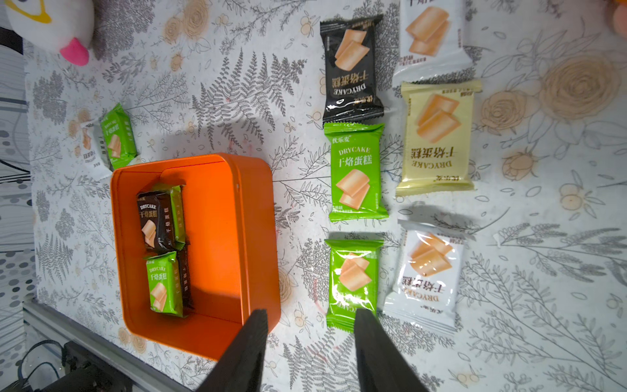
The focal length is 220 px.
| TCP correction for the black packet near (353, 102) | 35 mm to the right and 71 mm up |
